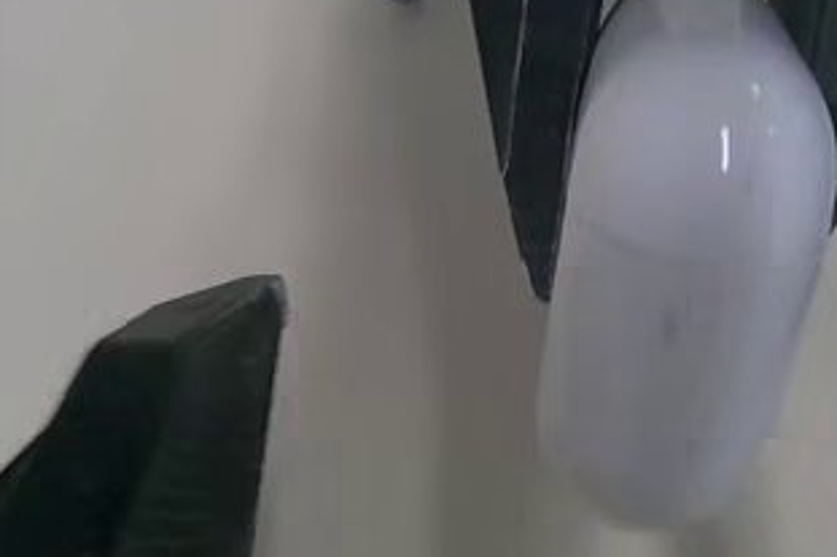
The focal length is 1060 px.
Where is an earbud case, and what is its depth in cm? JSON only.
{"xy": [684, 238], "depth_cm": 7.8}
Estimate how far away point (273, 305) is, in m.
0.10
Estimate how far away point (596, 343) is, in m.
0.09
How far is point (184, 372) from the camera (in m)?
0.08
